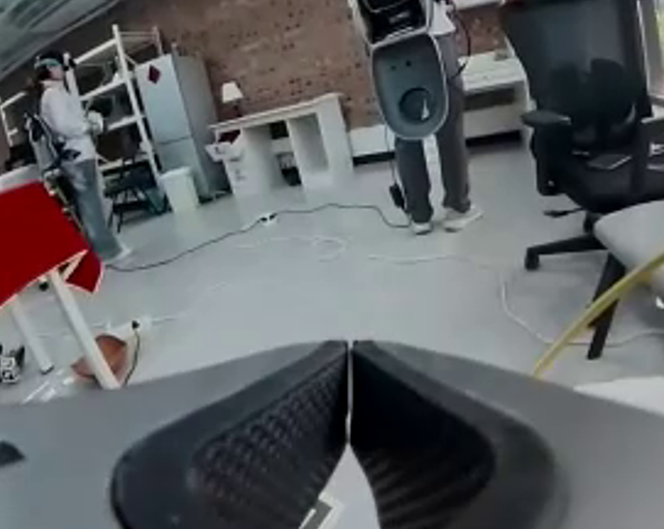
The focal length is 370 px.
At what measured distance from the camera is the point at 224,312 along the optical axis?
1593 mm

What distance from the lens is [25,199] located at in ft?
3.054

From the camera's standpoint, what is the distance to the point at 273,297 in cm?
160.8

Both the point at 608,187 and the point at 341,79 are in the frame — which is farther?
the point at 341,79

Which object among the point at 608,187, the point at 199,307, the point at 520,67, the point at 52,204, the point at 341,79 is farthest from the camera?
the point at 341,79

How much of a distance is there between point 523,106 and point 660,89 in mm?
1222

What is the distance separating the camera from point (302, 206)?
8.604 feet

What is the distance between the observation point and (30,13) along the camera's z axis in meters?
2.843

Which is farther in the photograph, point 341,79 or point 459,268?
point 341,79

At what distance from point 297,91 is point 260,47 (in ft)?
1.882

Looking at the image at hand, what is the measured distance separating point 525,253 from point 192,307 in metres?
1.450

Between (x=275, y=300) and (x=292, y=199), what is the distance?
4.530 feet

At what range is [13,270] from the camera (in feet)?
2.768

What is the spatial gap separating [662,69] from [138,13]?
4772 mm

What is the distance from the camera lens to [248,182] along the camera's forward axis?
125.88 inches

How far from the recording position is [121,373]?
4.409 feet

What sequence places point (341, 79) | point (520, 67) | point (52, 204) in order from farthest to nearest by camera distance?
1. point (341, 79)
2. point (520, 67)
3. point (52, 204)

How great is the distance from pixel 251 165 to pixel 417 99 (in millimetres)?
2080

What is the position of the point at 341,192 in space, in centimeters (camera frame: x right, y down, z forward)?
(7.2, -52.7, 269.3)

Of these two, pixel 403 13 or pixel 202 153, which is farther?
pixel 202 153

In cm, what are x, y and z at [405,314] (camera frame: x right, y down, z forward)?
(25.1, 17.7, 129.1)

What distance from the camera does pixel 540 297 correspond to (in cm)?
113.8

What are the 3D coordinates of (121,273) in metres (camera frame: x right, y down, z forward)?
(-1.351, 0.105, 2.270)
